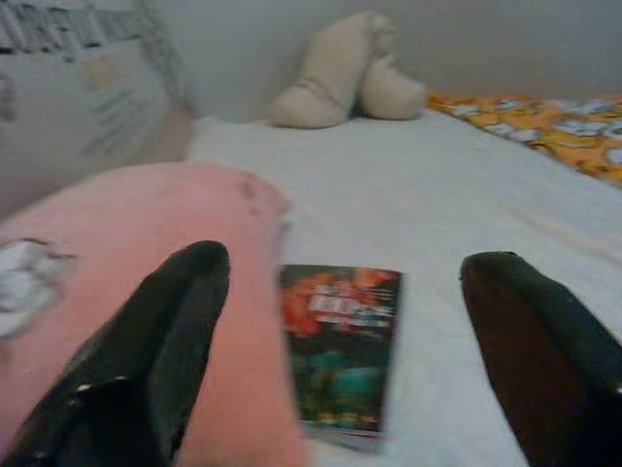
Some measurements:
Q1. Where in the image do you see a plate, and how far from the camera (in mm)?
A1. Can't see any plate

Q2. At which pixel can you see the dark booklet, and how far away, in mm?
A2. (340, 341), 361 mm

Q3. Let me know the depth of the spot at pixel (417, 225). Answer in mm. Leave out the unit.
A3. 579

